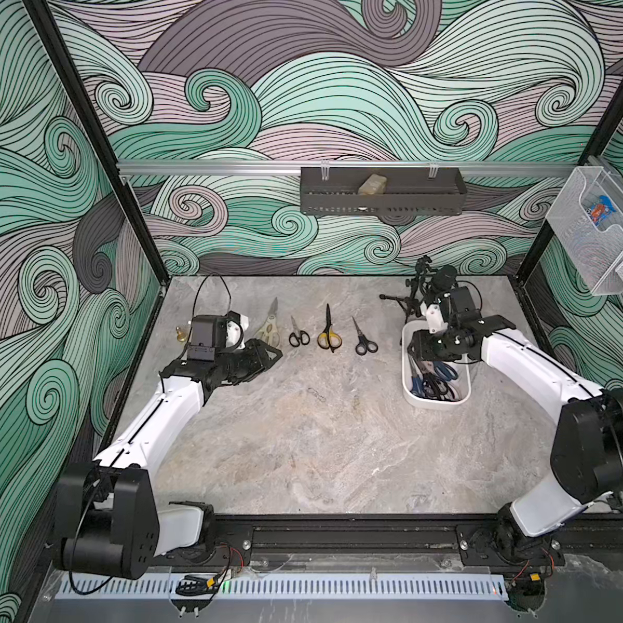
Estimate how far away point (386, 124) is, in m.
0.904
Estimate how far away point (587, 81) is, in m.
0.829
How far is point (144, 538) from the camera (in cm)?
42.7
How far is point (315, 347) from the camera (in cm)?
106.1
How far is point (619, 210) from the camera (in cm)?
82.7
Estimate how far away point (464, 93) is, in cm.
85.2
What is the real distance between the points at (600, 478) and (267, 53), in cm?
93.7
